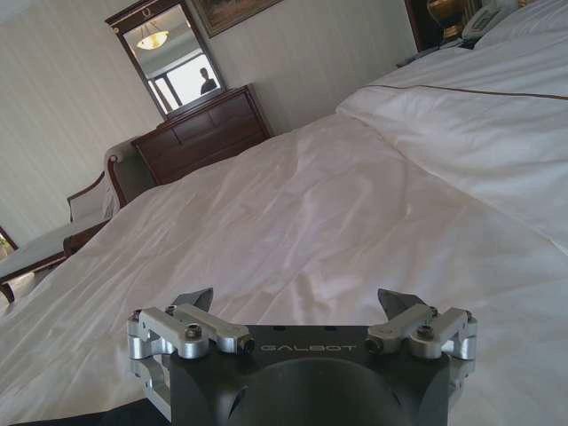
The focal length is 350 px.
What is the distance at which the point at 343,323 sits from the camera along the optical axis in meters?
0.379

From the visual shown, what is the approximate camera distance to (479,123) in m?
0.549

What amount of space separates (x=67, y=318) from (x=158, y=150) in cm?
259.2

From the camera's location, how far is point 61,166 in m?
3.654

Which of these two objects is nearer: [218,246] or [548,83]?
[548,83]

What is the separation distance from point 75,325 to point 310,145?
2.576 feet

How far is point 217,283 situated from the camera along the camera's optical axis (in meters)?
0.593

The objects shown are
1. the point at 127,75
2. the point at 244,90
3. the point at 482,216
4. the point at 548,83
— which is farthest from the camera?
the point at 127,75

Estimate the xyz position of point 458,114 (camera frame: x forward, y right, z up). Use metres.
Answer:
(0.618, 0.320, 0.184)

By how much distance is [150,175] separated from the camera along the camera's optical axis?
3502mm

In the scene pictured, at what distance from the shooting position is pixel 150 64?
10.617ft

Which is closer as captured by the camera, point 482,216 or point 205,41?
point 482,216

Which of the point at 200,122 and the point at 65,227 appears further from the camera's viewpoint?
the point at 65,227

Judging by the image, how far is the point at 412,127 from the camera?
0.827 metres

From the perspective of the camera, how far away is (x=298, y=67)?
129.62 inches

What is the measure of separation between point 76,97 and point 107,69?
434 millimetres

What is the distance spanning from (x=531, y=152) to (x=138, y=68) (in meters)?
3.505

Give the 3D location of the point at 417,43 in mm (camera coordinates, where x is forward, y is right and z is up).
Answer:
(3096, 1236, 1563)

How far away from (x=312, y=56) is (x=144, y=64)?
1.586 meters

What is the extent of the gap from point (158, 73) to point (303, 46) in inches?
54.89

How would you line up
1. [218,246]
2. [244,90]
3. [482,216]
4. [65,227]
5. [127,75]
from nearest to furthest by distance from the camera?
1. [482,216]
2. [218,246]
3. [244,90]
4. [127,75]
5. [65,227]

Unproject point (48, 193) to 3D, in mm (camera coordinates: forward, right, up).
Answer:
(3767, -2538, 258)

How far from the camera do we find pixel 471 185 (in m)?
0.490
